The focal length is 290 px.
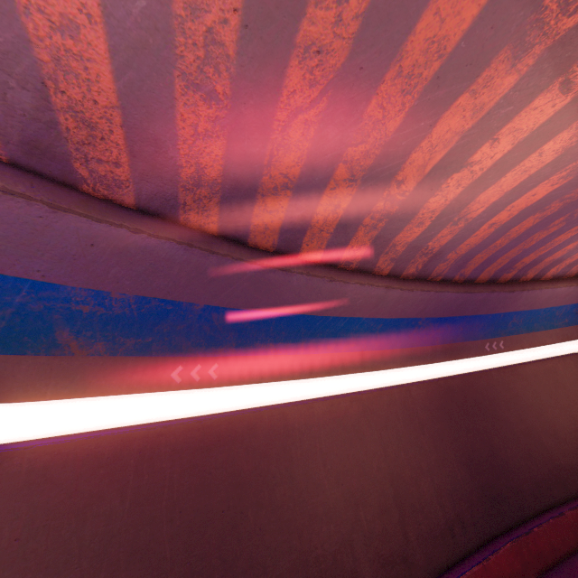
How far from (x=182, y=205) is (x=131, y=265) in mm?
1635

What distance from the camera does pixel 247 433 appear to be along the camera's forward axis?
866 centimetres

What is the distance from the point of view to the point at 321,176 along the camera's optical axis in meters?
6.49

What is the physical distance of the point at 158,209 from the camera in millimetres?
5949

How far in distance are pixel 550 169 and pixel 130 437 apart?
1268 centimetres

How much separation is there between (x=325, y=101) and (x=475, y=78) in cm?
267

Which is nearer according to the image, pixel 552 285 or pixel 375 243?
pixel 375 243

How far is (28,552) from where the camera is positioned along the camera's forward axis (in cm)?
508

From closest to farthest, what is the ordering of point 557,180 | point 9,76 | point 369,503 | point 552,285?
1. point 9,76
2. point 557,180
3. point 369,503
4. point 552,285

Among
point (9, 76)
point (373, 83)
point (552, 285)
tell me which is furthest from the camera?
point (552, 285)

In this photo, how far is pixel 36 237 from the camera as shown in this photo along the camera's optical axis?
4.88 metres

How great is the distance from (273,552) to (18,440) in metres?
6.69

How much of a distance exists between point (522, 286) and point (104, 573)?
1905 cm

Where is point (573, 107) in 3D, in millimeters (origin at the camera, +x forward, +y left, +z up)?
(5961, -5877, 3735)

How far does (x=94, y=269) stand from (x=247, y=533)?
7.55 m

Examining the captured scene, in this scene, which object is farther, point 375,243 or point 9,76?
point 375,243

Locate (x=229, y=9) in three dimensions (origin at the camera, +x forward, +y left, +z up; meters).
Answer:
(3.70, 0.76, 3.58)

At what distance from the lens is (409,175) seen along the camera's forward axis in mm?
7082

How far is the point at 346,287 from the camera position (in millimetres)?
9883

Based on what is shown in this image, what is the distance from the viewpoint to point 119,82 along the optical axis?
4109mm

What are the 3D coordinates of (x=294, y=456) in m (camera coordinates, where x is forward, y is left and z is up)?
(9.30, -0.19, -5.39)

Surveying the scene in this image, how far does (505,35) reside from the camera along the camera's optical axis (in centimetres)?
448
